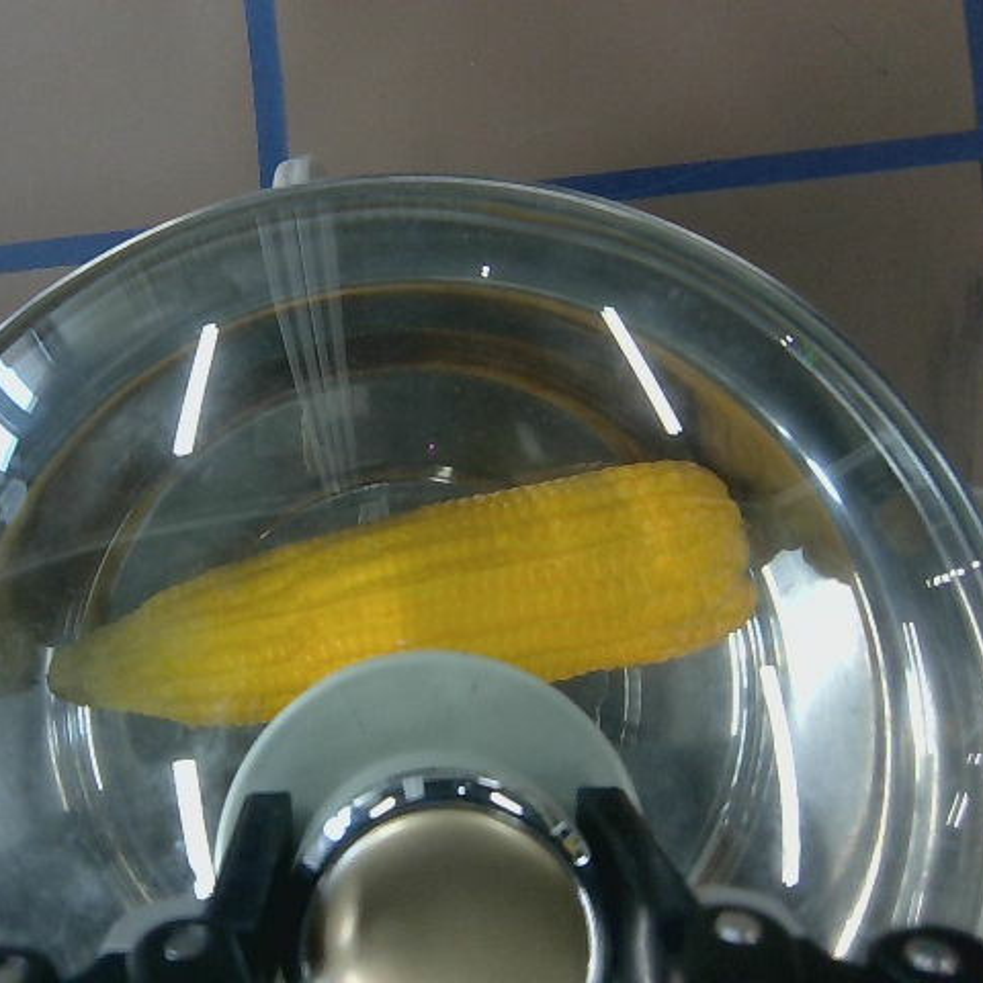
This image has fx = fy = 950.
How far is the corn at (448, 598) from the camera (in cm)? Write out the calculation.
Actual size ≈ 17.6 cm
Edge pixels: (50, 675), (746, 542)
Size in the image = sqrt((746 - 50)^2 + (675 - 542)^2) = 709 px
Depth = focal length * actual size / size in the image = 950 * 17.6 / 709 = 23.6 cm
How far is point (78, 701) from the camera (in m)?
0.24
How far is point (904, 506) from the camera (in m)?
0.19
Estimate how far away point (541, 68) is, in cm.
31.8
